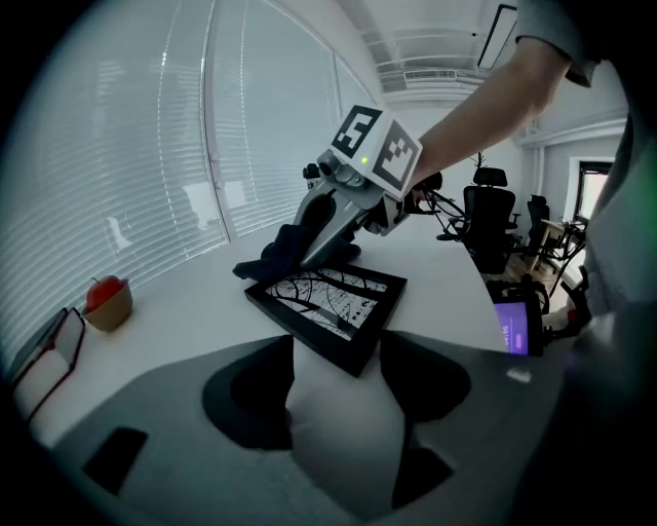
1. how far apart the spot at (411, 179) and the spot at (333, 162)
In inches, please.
Roughly 4.0 inches in a straight line.
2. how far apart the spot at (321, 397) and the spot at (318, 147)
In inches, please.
Roughly 47.2 inches in a straight line.
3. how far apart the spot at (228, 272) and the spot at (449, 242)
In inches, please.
Roughly 17.5 inches in a straight line.
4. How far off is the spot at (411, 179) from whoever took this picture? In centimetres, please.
Close to 17.3 centimetres.
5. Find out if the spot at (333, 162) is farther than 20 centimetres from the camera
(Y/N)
N.
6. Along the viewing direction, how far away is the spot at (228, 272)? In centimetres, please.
It's roughly 26.1 centimetres from the lens.
